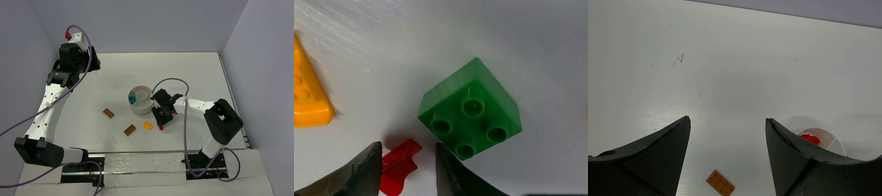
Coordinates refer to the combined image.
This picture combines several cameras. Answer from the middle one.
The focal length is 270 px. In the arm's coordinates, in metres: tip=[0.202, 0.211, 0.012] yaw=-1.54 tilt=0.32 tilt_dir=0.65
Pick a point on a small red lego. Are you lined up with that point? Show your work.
Small red lego: at (398, 168)
Spot straight below the gripper: (408, 148)
Error right in the image ≈ -0.003 m
Error up in the image ≈ -0.005 m
Image right, in the arm's axes = (cos(yaw), sin(yaw)) = (cos(-1.54), sin(-1.54)) = (0.031, -1.000)
Image up, in the arm's axes = (-sin(yaw), cos(yaw)) = (1.000, 0.031)
Move = error right × image right + error up × image up = -0.003 × (0.031, -1.000) + (-0.005) × (1.000, 0.031) = (-0.005, 0.003) m
Target = tip + move = (0.202, 0.211) + (-0.005, 0.003) = (0.197, 0.214) m
Distance to move = √((-0.005)² + 0.003²) = 0.006 m
Lined up (within 0.02 m)? 0.006 < 0.02, so yes
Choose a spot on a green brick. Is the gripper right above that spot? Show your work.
Green brick: at (471, 118)
Spot straight below the gripper: (408, 148)
Error right in the image ≈ 0.030 m
Error up in the image ≈ 0.036 m
Image right, in the arm's axes = (cos(yaw), sin(yaw)) = (cos(-1.54), sin(-1.54)) = (0.031, -1.000)
Image up, in the arm's axes = (-sin(yaw), cos(yaw)) = (1.000, 0.031)
Move = error right × image right + error up × image up = 0.030 × (0.031, -1.000) + 0.036 × (1.000, 0.031) = (0.037, -0.029) m
Target = tip + move = (0.202, 0.211) + (0.037, -0.029) = (0.239, 0.182) m
Distance to move = √(0.037² + (-0.029)²) = 0.047 m
Lined up (within 0.02 m)? 0.047 ≥ 0.02, so no
